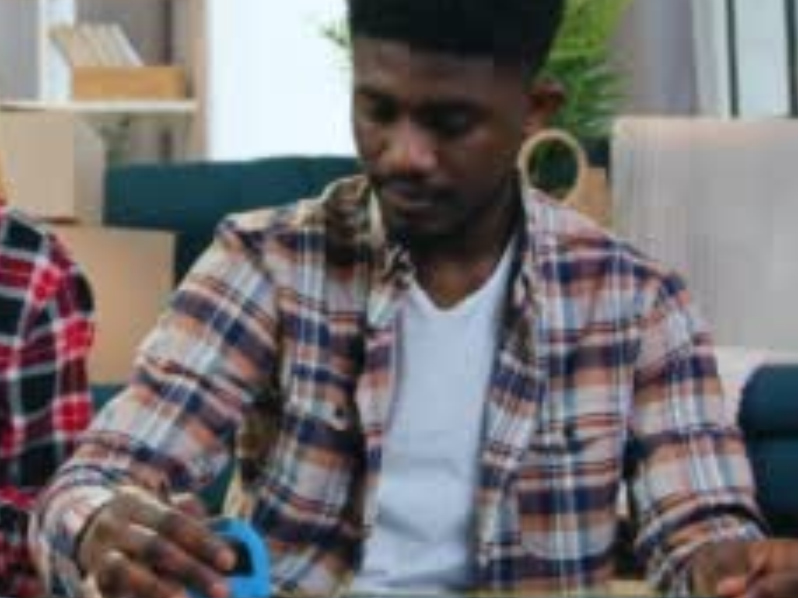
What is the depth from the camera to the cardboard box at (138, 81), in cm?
379.1
